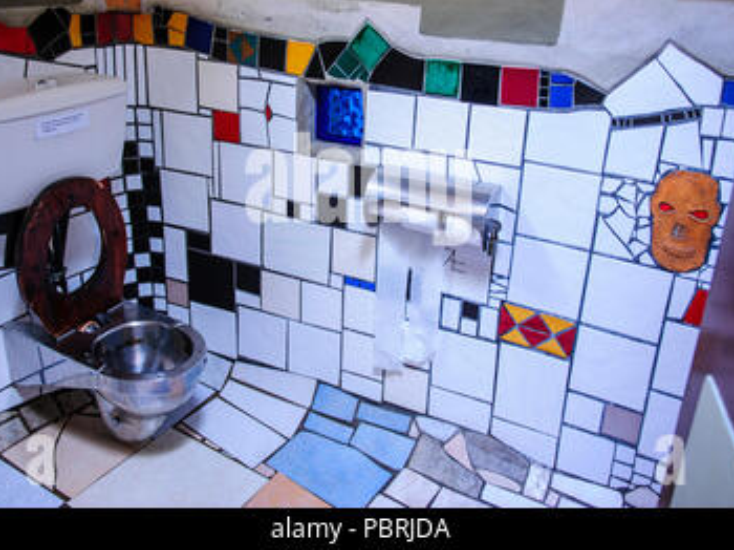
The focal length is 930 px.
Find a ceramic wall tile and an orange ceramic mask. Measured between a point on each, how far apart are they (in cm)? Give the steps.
Ceramic wall tile: pixel (613, 368), depth ≈ 197.1 cm
Orange ceramic mask: pixel (684, 219), depth ≈ 182.8 cm
Difference across the image ≈ 33.2 cm
Depth difference = 197.1 − 182.8 = 14.3 cm
Straight-line distance = √(difference across the image² + depth difference²) = √(33.2² + 14.3²) = 36.1 cm
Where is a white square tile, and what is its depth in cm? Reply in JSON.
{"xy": [625, 297], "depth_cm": 192.0}
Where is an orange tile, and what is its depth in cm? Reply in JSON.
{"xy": [284, 496], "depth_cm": 201.5}
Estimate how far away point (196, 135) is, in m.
2.294
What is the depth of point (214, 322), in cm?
247.2
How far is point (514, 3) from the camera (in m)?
1.872
